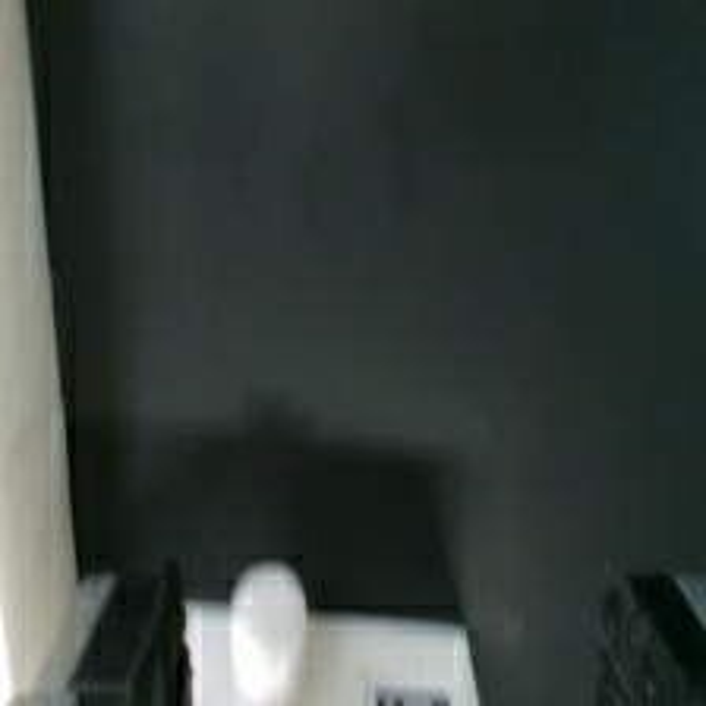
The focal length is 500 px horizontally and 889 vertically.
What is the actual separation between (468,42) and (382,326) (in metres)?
0.045

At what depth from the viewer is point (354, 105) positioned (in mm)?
124

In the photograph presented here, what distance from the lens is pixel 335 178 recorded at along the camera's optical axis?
0.127 meters

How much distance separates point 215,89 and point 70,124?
0.120 feet

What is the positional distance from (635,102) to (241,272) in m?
0.102

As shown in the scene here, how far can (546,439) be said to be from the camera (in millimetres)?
140

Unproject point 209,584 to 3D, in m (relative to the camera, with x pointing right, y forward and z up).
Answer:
(-0.044, 0.149, -0.040)

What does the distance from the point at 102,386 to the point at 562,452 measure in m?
0.129

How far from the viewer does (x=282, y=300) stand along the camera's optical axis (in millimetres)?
133

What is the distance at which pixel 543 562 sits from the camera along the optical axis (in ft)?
0.484

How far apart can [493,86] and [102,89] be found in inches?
3.78

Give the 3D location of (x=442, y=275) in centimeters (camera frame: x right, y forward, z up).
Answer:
(2.2, 13.1, 1.1)

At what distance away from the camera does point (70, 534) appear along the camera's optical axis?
0.145m

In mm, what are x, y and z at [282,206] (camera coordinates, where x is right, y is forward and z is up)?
(-20, 128, 20)

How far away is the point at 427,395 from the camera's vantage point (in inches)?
5.41

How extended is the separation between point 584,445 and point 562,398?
0.43 inches

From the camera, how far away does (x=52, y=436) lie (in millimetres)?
137

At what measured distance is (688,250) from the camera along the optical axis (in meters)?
0.130
